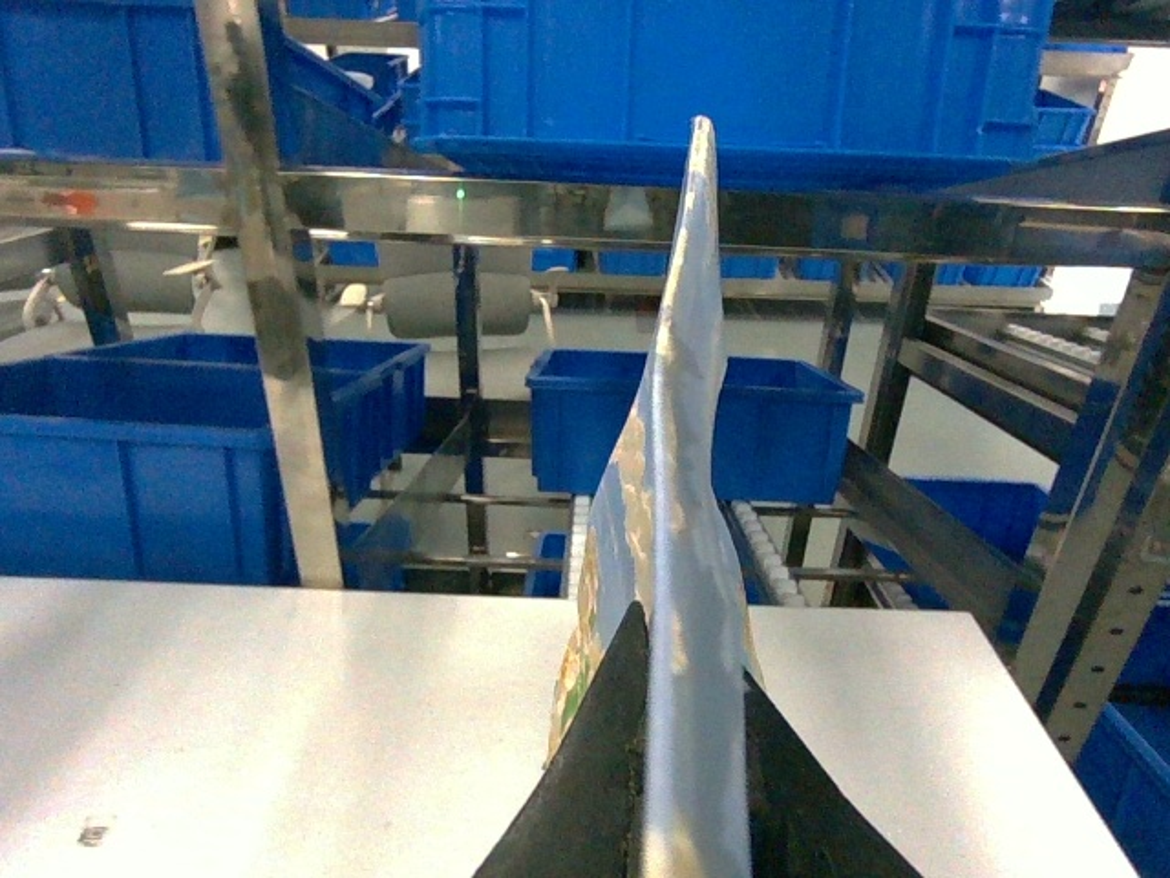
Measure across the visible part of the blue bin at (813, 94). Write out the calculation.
Real size: about 38.8 cm
Edges: (421, 94), (1033, 94)
Size in the image = 1033 - 421 = 612 px
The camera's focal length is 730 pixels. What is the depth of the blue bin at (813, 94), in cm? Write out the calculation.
Depth = focal length * real size / size in the image = 730 * 38.8 / 612 = 46.3 cm
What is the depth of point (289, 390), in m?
0.555
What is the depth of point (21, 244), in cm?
114.0
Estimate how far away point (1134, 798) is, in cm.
82.0
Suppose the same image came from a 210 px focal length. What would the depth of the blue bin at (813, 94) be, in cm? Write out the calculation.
Depth = focal length * real size / size in the image = 210 * 38.8 / 612 = 13.3 cm
